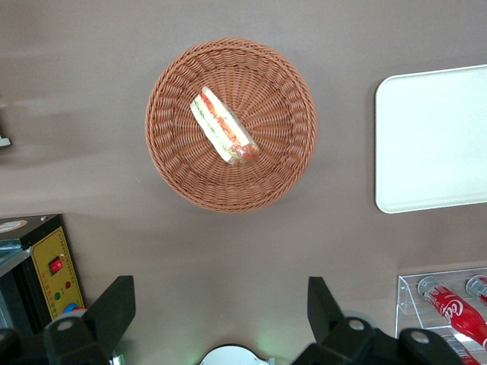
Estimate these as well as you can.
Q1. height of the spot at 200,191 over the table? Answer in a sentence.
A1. It's 3.7 centimeters up.

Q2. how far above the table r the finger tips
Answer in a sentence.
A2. I'd estimate 42.2 centimeters.

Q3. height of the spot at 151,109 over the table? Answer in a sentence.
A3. Its height is 5.4 centimeters.

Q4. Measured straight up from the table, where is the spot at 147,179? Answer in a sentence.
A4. It's 0.0 centimeters up.

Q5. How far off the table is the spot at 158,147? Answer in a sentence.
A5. It's 4.5 centimeters up.

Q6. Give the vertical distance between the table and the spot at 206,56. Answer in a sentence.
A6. It's 4.6 centimeters up.

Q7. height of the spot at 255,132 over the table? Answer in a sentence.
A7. It's 1.6 centimeters up.

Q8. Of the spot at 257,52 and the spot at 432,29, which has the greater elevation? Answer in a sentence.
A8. The spot at 257,52 is higher.

